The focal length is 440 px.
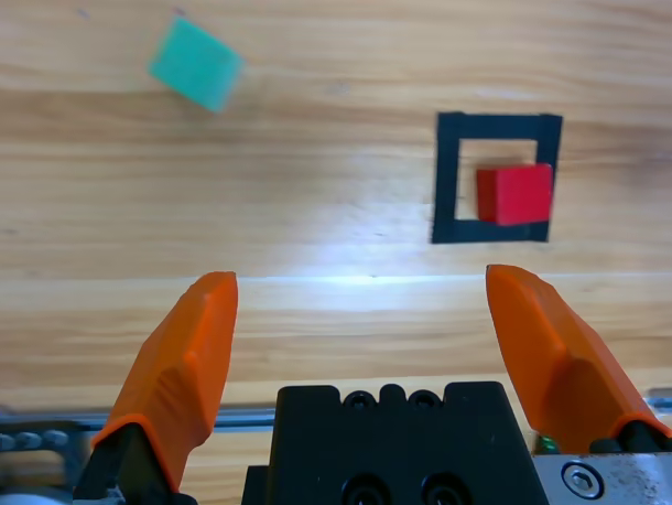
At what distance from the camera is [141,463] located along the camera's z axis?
0.078 meters

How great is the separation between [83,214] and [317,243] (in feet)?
0.592

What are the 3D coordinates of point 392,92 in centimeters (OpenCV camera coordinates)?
(4.3, -12.1, 32.8)

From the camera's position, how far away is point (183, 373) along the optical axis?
0.311ft

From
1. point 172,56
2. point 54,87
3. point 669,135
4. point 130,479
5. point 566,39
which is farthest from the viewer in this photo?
point 669,135

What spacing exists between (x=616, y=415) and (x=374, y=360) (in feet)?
0.981

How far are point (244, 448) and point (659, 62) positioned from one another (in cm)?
46.7

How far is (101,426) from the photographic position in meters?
0.354

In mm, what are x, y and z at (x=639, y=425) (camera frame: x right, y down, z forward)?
(56, 32, 78)

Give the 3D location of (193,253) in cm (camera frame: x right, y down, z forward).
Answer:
(-11.2, 0.1, 34.1)

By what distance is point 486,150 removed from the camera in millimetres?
343

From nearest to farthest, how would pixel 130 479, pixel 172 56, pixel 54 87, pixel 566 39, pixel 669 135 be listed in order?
pixel 130 479 < pixel 172 56 < pixel 54 87 < pixel 566 39 < pixel 669 135

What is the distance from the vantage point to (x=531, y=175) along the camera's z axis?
1.010 ft

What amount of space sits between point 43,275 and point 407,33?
33.3 centimetres

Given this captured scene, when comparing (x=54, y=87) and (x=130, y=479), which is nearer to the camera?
(x=130, y=479)

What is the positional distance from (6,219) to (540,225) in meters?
0.421

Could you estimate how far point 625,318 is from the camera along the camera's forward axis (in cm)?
38.4

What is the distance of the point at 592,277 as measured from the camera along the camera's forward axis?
1.224 feet

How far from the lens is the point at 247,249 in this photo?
34.4 centimetres

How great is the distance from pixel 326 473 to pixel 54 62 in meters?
0.354

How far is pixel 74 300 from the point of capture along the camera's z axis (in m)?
0.341

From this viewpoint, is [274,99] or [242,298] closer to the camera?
[274,99]

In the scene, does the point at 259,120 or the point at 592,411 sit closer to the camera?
the point at 592,411
